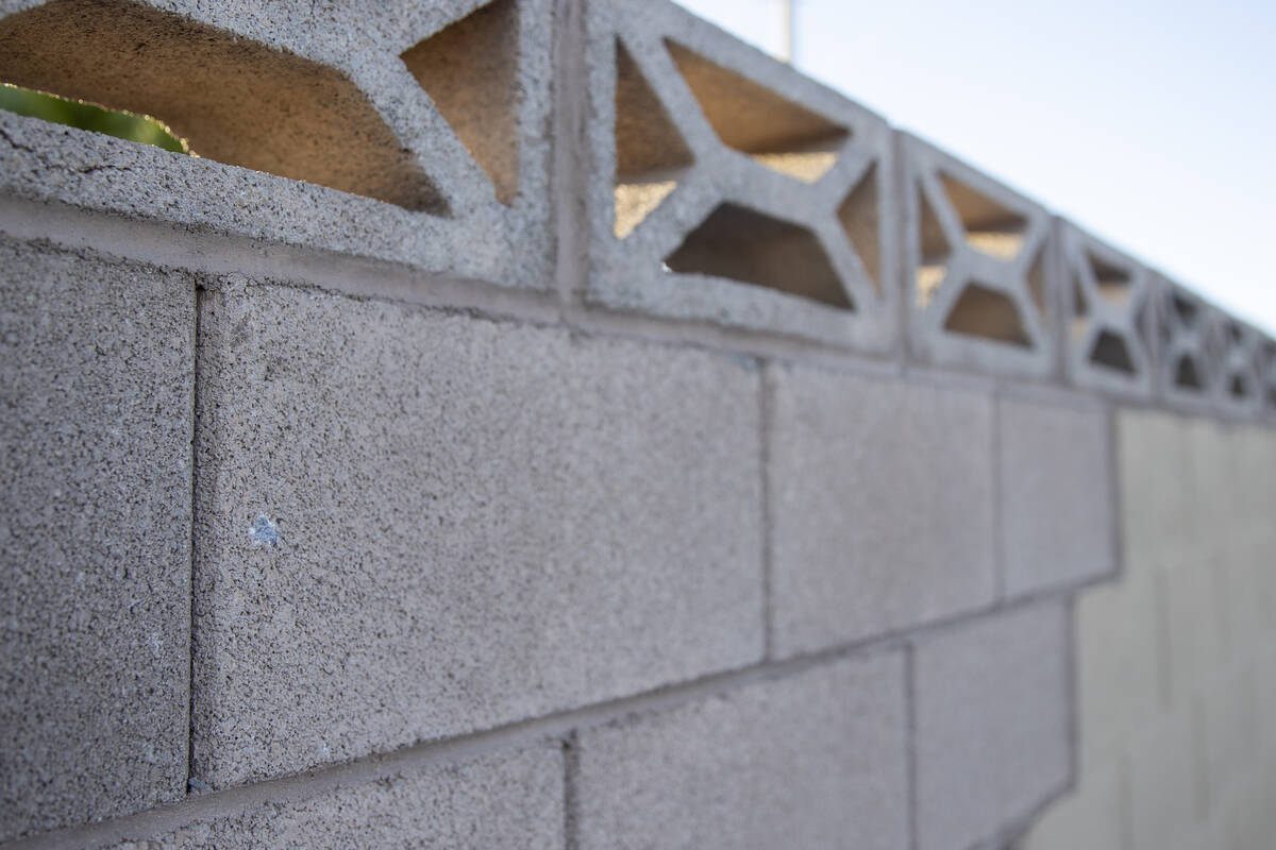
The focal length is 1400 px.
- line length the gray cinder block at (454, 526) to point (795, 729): 309 millimeters
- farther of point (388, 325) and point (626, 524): point (626, 524)
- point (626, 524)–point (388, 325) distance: 182 millimeters
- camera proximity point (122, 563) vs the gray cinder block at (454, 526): point (122, 563)
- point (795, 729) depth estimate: 876 millimeters
